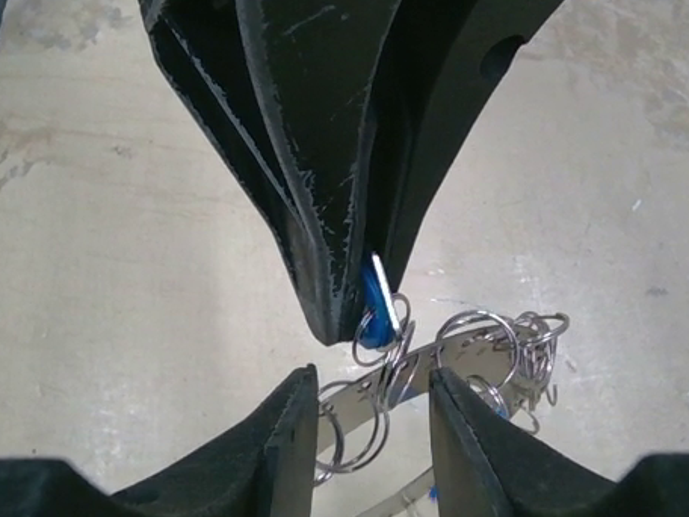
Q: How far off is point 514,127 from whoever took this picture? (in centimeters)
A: 38.2 centimeters
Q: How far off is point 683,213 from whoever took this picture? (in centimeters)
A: 34.6 centimeters
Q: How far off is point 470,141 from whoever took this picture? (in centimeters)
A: 37.8 centimeters
